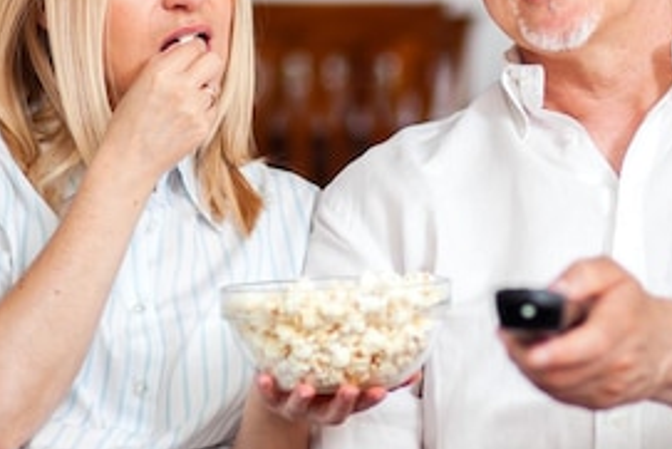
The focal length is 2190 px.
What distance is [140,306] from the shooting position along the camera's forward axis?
6.46 feet

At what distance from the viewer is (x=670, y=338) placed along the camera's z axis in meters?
1.53

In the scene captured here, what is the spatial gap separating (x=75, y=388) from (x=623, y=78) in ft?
1.86

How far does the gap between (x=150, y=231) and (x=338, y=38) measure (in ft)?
4.99

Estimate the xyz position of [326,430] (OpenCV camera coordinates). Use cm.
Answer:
(-1, 18, 192)

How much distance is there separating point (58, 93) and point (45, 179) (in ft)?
0.30

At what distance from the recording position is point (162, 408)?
6.35 feet

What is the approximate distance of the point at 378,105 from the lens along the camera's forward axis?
3479 mm

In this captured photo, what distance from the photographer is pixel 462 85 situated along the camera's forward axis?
4036 mm

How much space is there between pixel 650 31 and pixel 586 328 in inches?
24.3

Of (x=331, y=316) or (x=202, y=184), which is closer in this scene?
(x=331, y=316)

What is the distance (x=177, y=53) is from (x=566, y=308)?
614 mm

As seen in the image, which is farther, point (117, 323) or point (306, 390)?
point (117, 323)

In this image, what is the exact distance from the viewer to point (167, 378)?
194cm

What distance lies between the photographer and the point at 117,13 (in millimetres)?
2004

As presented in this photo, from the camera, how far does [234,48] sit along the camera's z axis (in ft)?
6.66

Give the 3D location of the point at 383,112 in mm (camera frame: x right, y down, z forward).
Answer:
(75, -177, 3478)

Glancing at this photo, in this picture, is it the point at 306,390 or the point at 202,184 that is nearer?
the point at 306,390

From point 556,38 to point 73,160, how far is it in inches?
17.8

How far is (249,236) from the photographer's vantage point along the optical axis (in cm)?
203

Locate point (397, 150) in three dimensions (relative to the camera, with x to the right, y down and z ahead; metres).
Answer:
(0.06, -0.07, 2.03)
